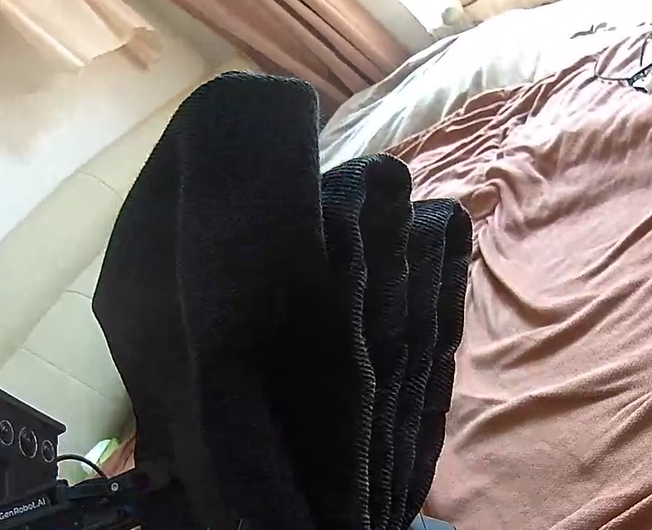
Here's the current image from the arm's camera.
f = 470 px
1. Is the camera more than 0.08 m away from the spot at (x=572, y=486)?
yes
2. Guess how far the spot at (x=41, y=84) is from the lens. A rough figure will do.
Somewhere near 1.3 m.
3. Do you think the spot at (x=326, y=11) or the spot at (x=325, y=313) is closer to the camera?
Looks like the spot at (x=325, y=313).
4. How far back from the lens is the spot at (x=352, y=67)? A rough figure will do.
The camera is 1.5 m from the spot at (x=352, y=67).
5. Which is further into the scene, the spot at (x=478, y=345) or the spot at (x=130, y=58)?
Probably the spot at (x=130, y=58).
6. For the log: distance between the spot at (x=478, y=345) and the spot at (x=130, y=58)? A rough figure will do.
Best guess: 1.7 m.
